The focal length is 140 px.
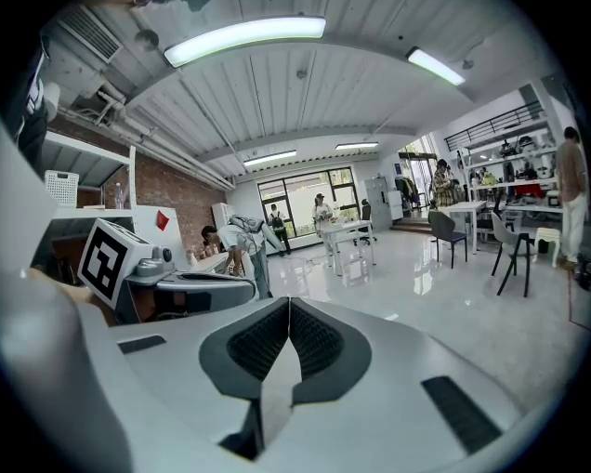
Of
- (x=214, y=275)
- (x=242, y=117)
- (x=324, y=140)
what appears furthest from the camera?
(x=324, y=140)

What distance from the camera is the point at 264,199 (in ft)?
14.124

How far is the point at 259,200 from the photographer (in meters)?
4.295

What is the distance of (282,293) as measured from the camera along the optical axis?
83.86 inches

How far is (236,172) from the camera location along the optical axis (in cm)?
388.1

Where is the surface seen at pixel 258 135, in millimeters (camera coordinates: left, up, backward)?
(713, 1991, -2350)

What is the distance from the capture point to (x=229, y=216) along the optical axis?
355.6 cm

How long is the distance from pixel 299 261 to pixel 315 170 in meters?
2.910

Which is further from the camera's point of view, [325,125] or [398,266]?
[325,125]

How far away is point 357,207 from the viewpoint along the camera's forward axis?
4.482 metres

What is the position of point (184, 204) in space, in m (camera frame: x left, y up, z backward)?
(2.059, 0.577, -2.166)

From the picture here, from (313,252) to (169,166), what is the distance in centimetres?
388.0

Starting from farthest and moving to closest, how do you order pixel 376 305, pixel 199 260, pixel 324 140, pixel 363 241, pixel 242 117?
pixel 363 241 → pixel 324 140 → pixel 199 260 → pixel 242 117 → pixel 376 305

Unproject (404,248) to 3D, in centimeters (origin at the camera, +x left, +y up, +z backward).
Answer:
(-231.1, -26.8, -256.8)

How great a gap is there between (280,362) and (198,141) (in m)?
3.349

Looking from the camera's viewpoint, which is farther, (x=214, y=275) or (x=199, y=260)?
(x=199, y=260)

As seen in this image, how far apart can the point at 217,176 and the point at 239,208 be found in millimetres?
1438

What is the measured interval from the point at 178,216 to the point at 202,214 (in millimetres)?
798

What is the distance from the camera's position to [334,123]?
238.8cm

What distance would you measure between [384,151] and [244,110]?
4700mm

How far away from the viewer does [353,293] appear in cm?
170.1

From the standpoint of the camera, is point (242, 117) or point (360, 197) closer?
point (242, 117)

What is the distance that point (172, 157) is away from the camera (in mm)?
1549
